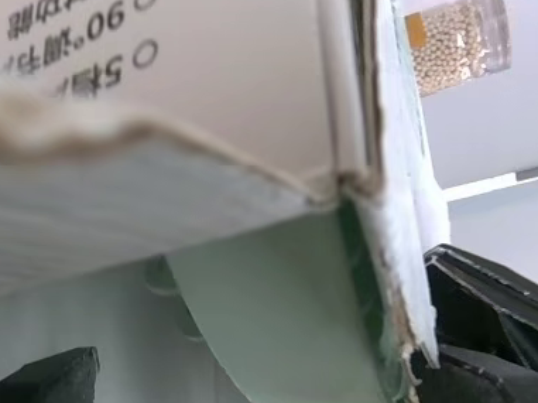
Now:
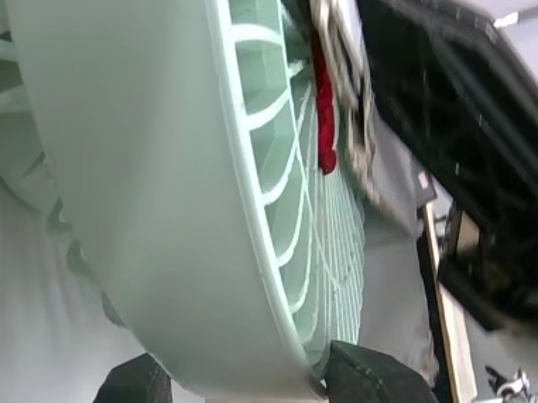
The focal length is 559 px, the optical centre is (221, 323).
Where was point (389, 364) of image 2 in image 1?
on the gripper
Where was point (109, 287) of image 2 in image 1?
moved
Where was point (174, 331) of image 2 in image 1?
moved
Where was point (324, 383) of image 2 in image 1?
on the gripper
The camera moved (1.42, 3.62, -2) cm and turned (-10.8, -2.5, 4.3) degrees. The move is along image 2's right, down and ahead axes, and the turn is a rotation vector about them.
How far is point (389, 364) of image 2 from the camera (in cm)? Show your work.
In image 1: it moves with the camera, so can't triangulate
Depth: about 8.0 cm
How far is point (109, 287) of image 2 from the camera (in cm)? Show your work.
In image 1: it moved, so can't triangulate
Depth: about 6.9 cm
